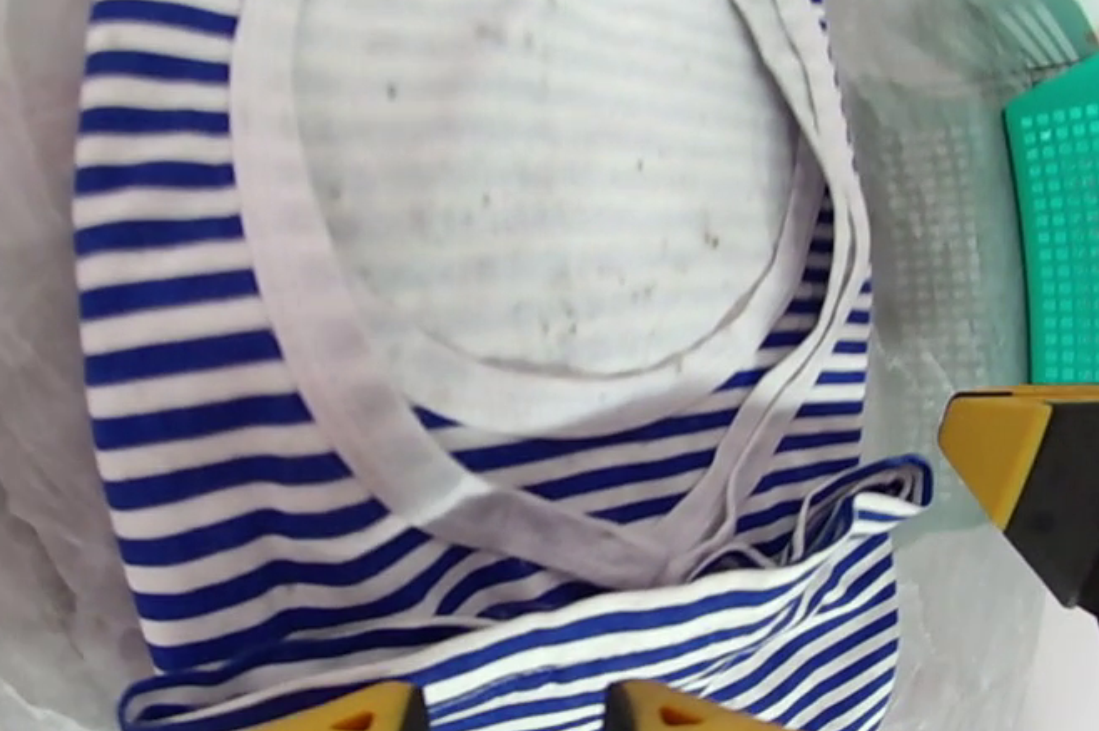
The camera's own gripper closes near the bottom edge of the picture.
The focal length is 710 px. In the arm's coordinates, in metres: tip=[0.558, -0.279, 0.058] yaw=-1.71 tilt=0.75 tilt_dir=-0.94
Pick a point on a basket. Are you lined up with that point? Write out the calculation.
Basket: pixel (1089, 222)
Going straight down, the gripper lands at: (445, 645)
Gap right in the picture ≈ 0.395 m
Gap up in the picture ≈ 0.135 m
Picture right, in the arm's axes = (cos(yaw), sin(yaw)) = (cos(-1.71), sin(-1.71)) = (-0.139, -0.990)
Picture up, in the arm's axes = (-sin(yaw), cos(yaw)) = (0.990, -0.139)
Move = gap right * picture right + gap up * picture up = 0.395 * (-0.139, -0.990) + 0.135 * (0.990, -0.139) = (0.079, -0.410) m
Target = tip + move = (0.558, -0.279) + (0.079, -0.410) = (0.637, -0.689) m
Distance to move = sqrt(0.079^2 + (-0.410)^2) = 0.418 m
Lined up (within 0.02 m)? 0.418 >= 0.02, so no
